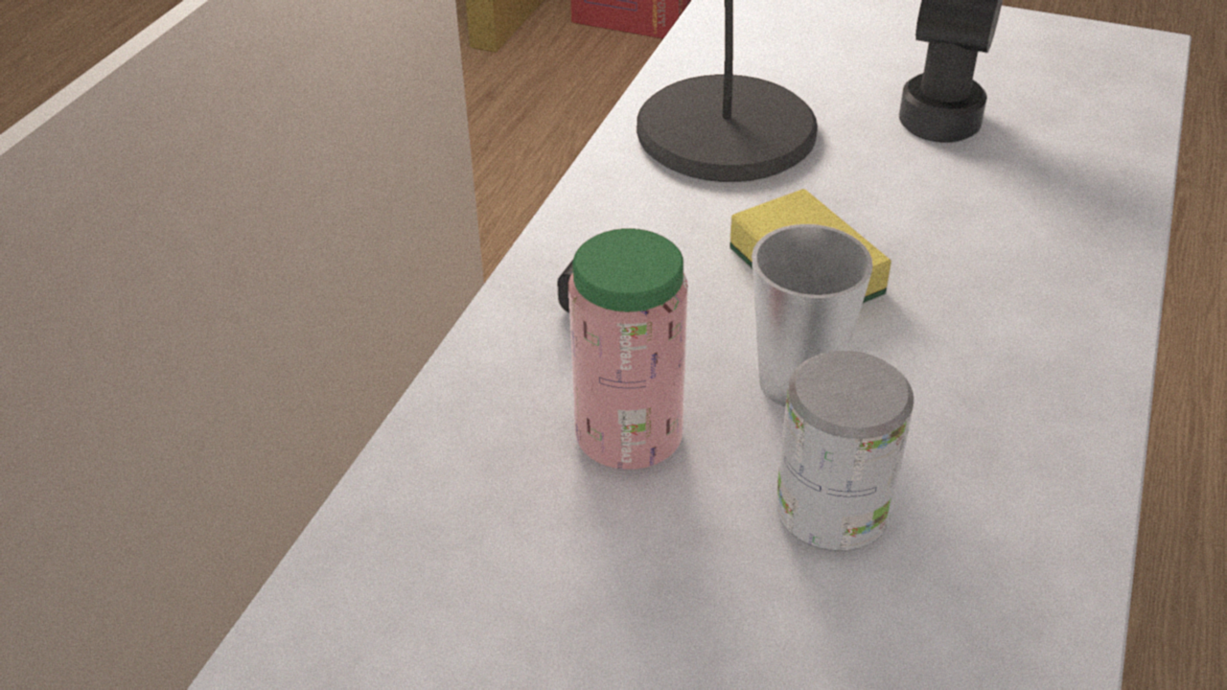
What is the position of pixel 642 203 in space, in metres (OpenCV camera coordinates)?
(0.025, -0.120, 1.081)

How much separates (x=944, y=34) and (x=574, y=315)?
19.57 inches

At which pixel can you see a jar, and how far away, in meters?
[628,347], 0.773 meters

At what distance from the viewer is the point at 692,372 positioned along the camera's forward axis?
92.4 cm

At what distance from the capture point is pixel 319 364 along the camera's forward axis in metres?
1.501

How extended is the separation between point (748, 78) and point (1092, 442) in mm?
501

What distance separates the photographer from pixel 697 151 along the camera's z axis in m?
1.107

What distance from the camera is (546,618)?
2.508 feet

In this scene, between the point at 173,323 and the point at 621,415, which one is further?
the point at 173,323

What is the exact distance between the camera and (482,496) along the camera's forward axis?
0.837 metres

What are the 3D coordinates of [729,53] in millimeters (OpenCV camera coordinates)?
(100, -253, 1102)

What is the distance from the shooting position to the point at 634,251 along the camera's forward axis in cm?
78.0

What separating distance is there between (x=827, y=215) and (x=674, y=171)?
0.544 ft

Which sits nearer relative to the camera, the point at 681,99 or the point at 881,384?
the point at 881,384

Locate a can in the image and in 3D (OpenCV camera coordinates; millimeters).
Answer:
(842,448), at (132, 60, 735)

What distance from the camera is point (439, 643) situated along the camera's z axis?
0.752 meters

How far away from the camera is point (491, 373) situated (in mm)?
926

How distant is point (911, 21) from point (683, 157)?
371 millimetres
